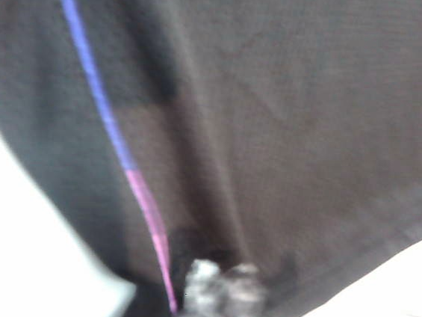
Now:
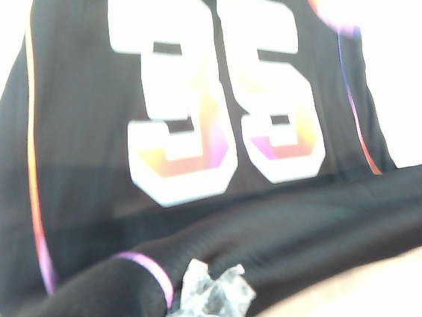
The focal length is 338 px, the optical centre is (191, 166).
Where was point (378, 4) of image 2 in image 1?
out of view
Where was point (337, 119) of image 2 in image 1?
out of view
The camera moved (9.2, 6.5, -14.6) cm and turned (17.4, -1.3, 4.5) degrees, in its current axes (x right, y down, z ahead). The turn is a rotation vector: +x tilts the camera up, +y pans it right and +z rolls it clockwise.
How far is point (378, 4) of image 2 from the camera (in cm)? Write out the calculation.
Same point in image 1: out of view, so can't triangulate
Depth: about 50.1 cm
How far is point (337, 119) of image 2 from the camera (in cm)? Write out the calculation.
Same point in image 1: out of view, so can't triangulate
Depth: about 40.3 cm
